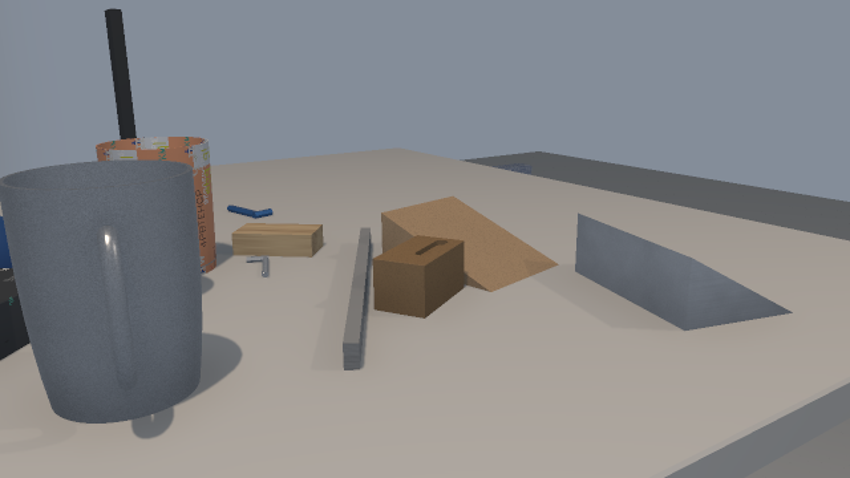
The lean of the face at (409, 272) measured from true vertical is 0 degrees.
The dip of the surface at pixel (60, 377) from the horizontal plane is 84 degrees.
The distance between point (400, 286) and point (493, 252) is 5 inches.
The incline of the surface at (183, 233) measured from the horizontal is 89 degrees.
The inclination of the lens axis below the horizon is 15 degrees.
